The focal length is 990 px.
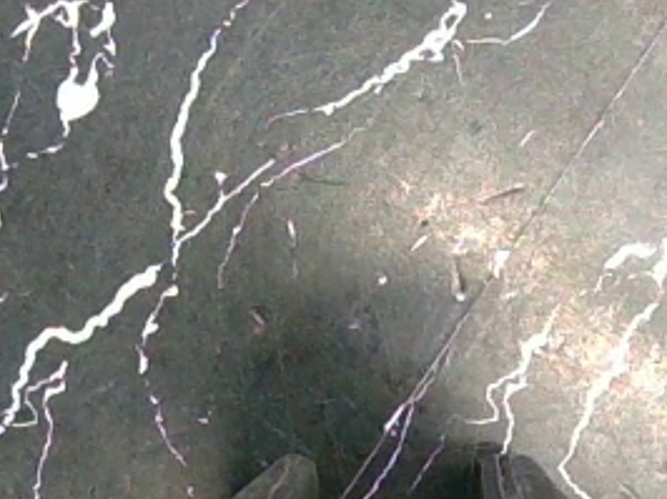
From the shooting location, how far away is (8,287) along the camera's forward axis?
157 millimetres

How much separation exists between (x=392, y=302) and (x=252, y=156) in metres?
0.031

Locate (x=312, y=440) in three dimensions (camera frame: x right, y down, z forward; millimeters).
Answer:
(-3, 30, 152)

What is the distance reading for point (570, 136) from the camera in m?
0.153

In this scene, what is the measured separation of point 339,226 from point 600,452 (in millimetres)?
54

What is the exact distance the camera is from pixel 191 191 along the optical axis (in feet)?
0.513

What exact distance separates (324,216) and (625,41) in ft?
0.178

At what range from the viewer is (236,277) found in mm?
155

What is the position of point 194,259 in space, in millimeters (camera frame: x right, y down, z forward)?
(-21, 2, 156)

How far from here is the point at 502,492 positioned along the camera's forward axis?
0.391ft

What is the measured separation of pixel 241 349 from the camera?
154 millimetres

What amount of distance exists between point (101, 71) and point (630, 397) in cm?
9.6

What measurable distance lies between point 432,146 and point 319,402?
0.142 feet

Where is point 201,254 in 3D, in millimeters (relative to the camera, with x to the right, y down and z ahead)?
(-20, 1, 156)

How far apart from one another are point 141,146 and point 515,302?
0.203 feet

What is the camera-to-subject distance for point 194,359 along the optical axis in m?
0.154

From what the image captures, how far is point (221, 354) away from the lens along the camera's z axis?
154mm

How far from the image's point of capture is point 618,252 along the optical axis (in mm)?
151
